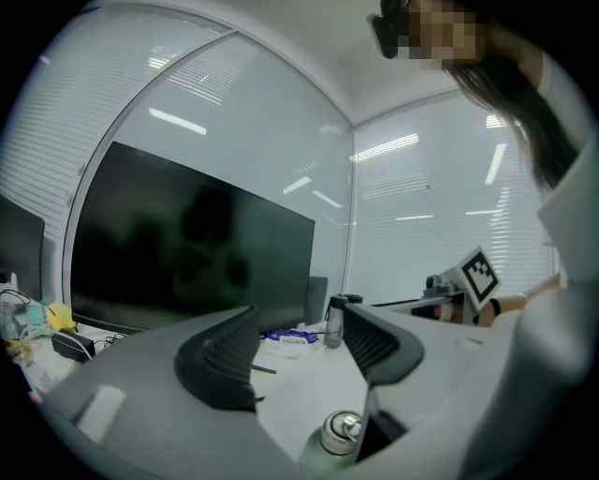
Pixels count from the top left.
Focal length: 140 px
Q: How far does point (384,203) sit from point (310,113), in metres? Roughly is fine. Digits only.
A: 0.73
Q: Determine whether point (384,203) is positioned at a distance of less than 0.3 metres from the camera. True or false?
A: False
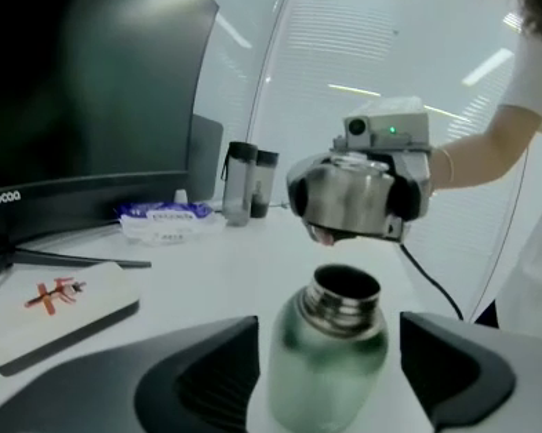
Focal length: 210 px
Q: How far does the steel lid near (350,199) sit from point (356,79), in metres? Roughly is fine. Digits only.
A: 0.82
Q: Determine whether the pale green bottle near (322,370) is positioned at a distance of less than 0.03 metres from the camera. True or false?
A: False
